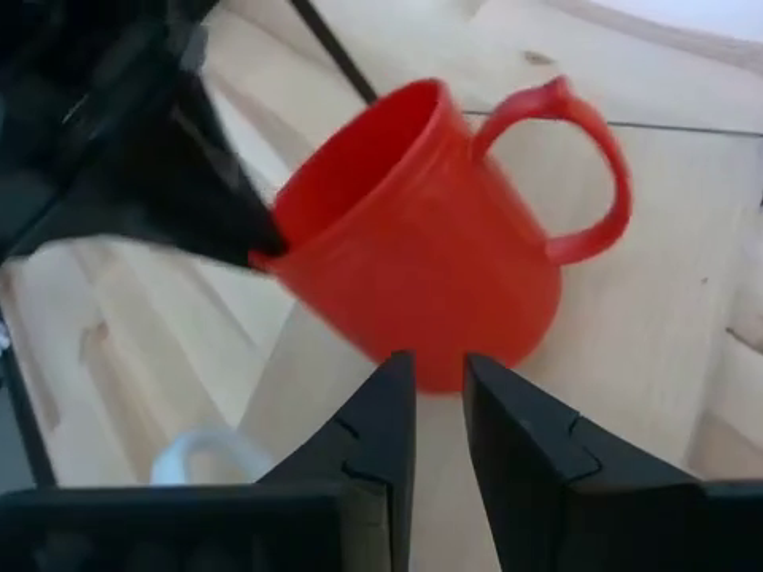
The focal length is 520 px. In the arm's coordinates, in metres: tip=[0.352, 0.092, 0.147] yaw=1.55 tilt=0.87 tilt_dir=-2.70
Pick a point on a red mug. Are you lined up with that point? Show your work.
Red mug: at (423, 261)
Spot straight below the gripper: (588, 442)
Error right in the image ~ -0.018 m
Error up in the image ~ 0.041 m
Image right, in the arm's axes = (cos(yaw), sin(yaw)) = (cos(1.55), sin(1.55)) = (0.021, 1.000)
Image up, in the arm's axes = (-sin(yaw), cos(yaw)) = (-1.000, 0.021)
Move = error right * image right + error up * image up = -0.018 * (0.021, 1.000) + 0.041 * (-1.000, 0.021) = (-0.041, -0.017) m
New position = tip + move = (0.352, 0.092) + (-0.041, -0.017) = (0.311, 0.075) m
Length of the move = sqrt((-0.041)**2 + (-0.017)**2) = 0.044 m
Lined up (within 0.02 m)? 0.044 >= 0.02, so no
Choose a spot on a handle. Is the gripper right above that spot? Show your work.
Handle: at (533, 102)
Spot straight below the gripper: (588, 442)
Error right in the image ~ 0.020 m (measured parallel to the ground, though from here the point appears left of the landing spot)
Error up in the image ~ 0.074 m
Image right, in the arm's axes = (cos(yaw), sin(yaw)) = (cos(1.55), sin(1.55)) = (0.021, 1.000)
Image up, in the arm's axes = (-sin(yaw), cos(yaw)) = (-1.000, 0.021)
Move = error right * image right + error up * image up = 0.020 * (0.021, 1.000) + 0.074 * (-1.000, 0.021) = (-0.074, 0.022) m
New position = tip + move = (0.352, 0.092) + (-0.074, 0.022) = (0.278, 0.114) m
Length of the move = sqrt((-0.074)**2 + 0.022**2) = 0.077 m
Lined up (within 0.02 m)? 0.077 >= 0.02, so no
